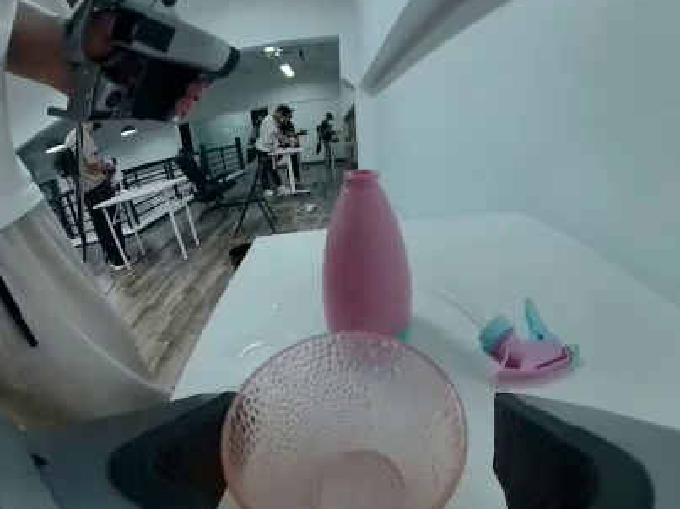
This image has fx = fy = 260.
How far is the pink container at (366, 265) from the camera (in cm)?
21.5
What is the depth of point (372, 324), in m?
0.216
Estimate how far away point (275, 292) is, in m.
0.322
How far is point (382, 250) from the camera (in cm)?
19.9
